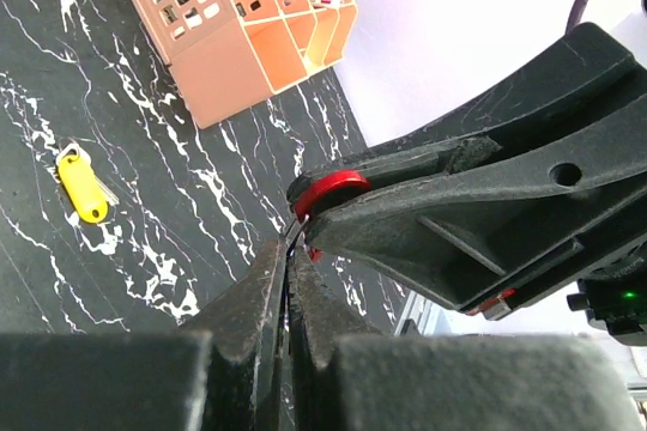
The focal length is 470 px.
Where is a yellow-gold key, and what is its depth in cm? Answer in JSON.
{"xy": [88, 192], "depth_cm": 31.7}
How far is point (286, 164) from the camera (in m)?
0.55
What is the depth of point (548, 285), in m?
0.17
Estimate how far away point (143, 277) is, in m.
0.34
